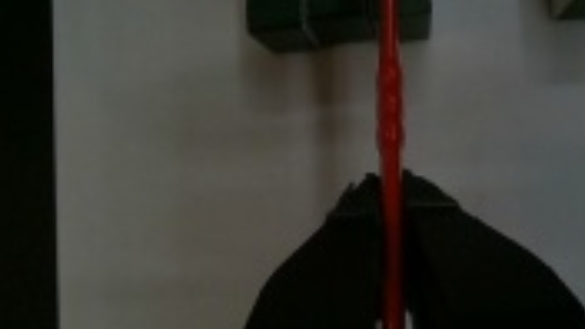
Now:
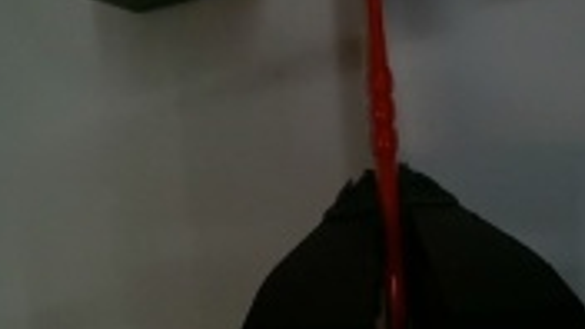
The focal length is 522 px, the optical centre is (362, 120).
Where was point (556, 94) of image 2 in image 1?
out of view
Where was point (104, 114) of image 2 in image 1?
[245, 126]
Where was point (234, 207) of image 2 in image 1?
hidden
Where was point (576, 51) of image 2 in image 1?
out of view
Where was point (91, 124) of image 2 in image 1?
[234, 132]
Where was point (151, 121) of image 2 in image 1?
[282, 136]
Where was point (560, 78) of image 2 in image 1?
out of view
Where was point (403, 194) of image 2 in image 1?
on the gripper
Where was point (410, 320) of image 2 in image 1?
on the gripper
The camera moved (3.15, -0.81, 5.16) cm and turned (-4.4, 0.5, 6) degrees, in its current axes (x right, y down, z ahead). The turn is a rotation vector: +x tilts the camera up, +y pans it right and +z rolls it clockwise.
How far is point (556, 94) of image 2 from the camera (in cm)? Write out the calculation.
Same point in image 1: out of view, so can't triangulate
Depth by eye ≈ 14.9 cm
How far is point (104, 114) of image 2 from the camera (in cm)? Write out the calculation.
Same point in image 1: (245, 126)
Lens distortion: small
With the camera's turn undone = (245, 126) rotated by (4.4, -0.5, -6) degrees = (239, 98)
Shift in x = 239 - 104 = 135 px
Pixels from centre = 239 - 362 = -123 px
Depth = (focal length * move right - pixels from centre * move ahead) / shift = (522 * 3.15 - (-123) * 5.16) / 135 = (1644.3 - (-634.68)) / 135 = 2278.98 / 135 = 16.9 cm
